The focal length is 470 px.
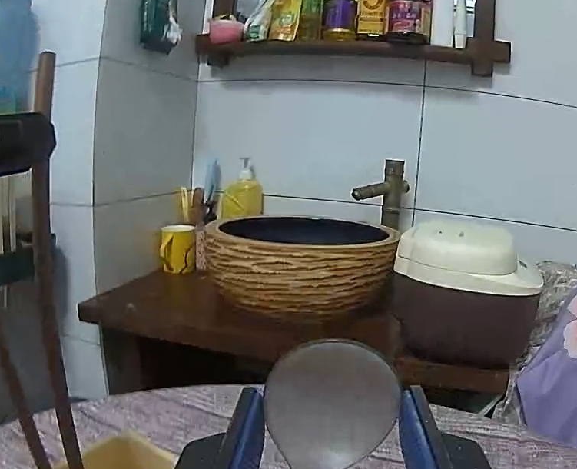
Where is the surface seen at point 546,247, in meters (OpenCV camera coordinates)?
(0.616, 0.020, 1.015)

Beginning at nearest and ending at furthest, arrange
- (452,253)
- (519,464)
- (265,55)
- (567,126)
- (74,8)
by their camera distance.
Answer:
1. (519,464)
2. (452,253)
3. (74,8)
4. (567,126)
5. (265,55)

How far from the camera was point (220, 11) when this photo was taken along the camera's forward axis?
1161 millimetres

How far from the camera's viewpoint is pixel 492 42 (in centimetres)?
94.9

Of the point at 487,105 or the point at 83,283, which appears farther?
the point at 487,105

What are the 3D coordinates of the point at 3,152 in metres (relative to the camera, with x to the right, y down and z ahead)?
(-0.090, -0.028, 0.128)

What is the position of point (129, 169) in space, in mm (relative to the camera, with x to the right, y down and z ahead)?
(-354, -148, 1006)

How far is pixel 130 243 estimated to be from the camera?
1.034 m

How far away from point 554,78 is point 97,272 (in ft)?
3.662

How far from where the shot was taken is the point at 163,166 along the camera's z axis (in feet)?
3.703

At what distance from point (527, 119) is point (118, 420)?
40.45 inches

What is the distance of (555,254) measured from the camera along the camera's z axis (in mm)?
1010

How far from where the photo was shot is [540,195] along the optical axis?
1004mm

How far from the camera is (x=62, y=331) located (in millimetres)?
980

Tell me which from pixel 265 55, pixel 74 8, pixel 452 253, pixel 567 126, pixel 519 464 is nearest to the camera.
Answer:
pixel 519 464

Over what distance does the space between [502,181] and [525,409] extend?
59.7 cm

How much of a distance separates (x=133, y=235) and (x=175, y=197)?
194mm

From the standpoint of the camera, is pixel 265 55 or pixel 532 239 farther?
pixel 265 55

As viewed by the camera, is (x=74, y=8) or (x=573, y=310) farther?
(x=74, y=8)

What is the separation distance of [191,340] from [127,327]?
0.460ft

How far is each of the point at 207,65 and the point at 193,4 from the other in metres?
0.175

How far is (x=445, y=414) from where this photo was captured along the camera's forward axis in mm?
502

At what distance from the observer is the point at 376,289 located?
32.14 inches
